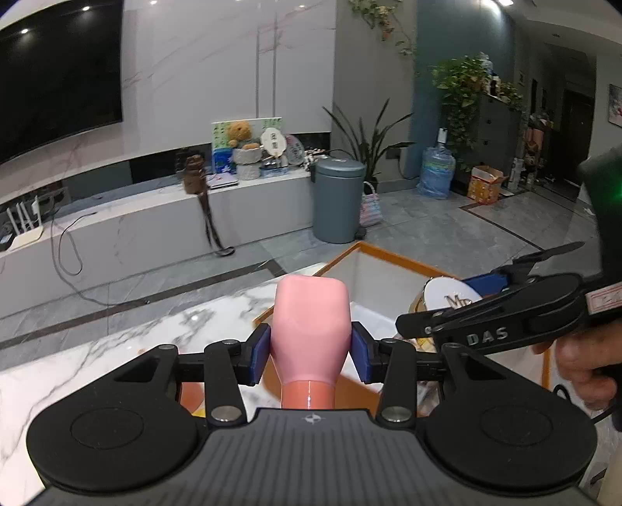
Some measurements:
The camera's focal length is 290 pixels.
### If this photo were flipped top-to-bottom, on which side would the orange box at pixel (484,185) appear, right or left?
right

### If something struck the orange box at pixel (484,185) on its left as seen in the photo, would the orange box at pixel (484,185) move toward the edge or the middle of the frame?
the edge

